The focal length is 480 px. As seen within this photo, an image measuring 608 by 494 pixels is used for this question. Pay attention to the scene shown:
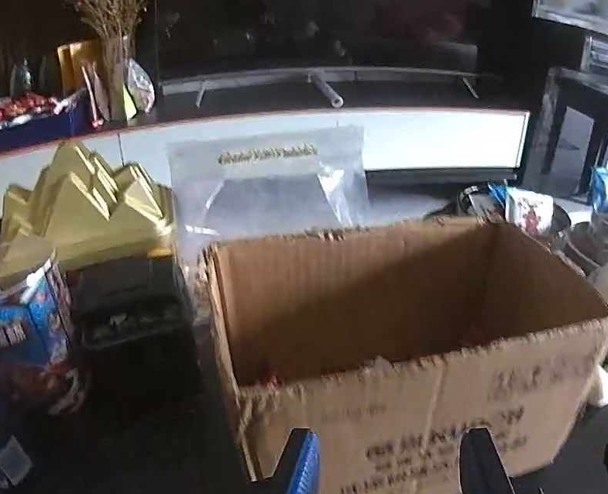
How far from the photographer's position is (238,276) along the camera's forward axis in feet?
1.10

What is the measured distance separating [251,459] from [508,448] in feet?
0.57

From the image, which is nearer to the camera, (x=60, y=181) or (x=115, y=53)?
(x=60, y=181)

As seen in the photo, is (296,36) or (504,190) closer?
(504,190)

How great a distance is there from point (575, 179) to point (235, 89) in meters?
1.48

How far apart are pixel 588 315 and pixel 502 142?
138.8 cm

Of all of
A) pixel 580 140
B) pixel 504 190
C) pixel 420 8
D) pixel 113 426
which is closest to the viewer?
pixel 113 426

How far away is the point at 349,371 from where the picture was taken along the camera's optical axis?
15.73 inches

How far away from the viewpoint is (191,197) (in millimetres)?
486

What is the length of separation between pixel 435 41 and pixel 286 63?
0.54 m

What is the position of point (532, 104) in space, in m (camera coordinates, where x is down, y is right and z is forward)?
(-0.531, 0.772, 1.486)

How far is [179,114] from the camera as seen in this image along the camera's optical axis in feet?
4.49

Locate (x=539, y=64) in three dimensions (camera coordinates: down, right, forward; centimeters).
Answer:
(-66.3, 77.2, 141.8)

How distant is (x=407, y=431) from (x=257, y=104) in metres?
1.31

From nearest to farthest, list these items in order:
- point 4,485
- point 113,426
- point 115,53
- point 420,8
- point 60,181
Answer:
point 4,485 < point 113,426 < point 60,181 < point 115,53 < point 420,8

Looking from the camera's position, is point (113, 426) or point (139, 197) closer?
point (113, 426)

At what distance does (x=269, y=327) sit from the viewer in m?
0.36

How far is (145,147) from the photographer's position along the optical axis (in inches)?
52.35

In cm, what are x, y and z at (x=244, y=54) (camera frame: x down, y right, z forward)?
(-65.4, -22.0, 152.1)

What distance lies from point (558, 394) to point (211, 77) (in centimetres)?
152.4

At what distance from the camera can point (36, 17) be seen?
1329 millimetres

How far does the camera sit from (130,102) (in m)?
1.38

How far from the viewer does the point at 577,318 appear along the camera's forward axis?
0.28 meters
